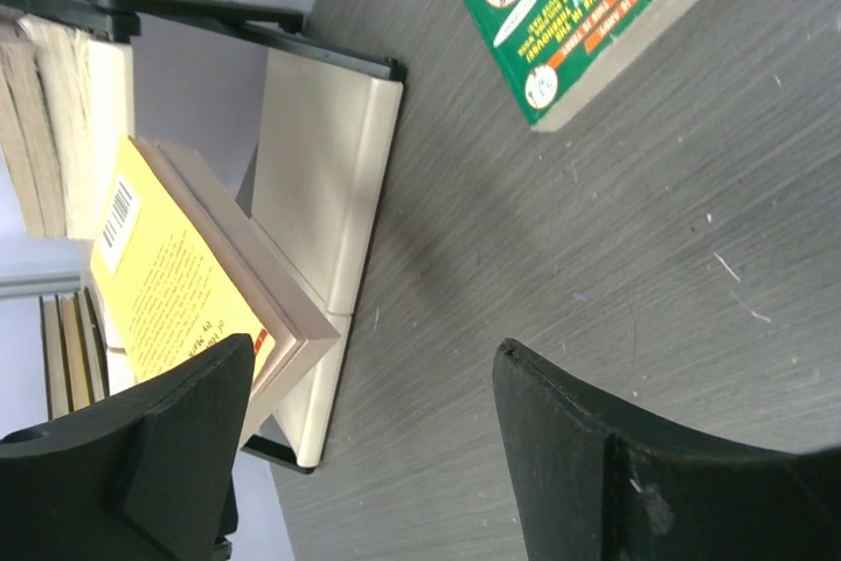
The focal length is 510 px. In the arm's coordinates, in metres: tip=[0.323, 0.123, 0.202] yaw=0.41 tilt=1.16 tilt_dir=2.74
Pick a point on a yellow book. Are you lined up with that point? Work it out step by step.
Yellow book: at (174, 303)
Going straight down, the gripper lands at: (693, 293)
Gap right in the picture ≈ -0.155 m
Gap up in the picture ≈ -0.008 m
Picture right, in the arm's axes = (cos(yaw), sin(yaw)) = (cos(0.41), sin(0.41)) = (0.917, 0.399)
Picture up, in the arm's axes = (-sin(yaw), cos(yaw)) = (-0.399, 0.917)
Move = gap right · picture right + gap up · picture up = -0.155 · (0.917, 0.399) + (-0.008) · (-0.399, 0.917) = (-0.139, -0.069) m
Goal = tip + move = (0.323, 0.123) + (-0.139, -0.069) = (0.184, 0.054) m
Distance to move = √((-0.139)² + (-0.069)²) = 0.155 m
Lined up (within 0.02 m)? 0.155 ≥ 0.02, so no
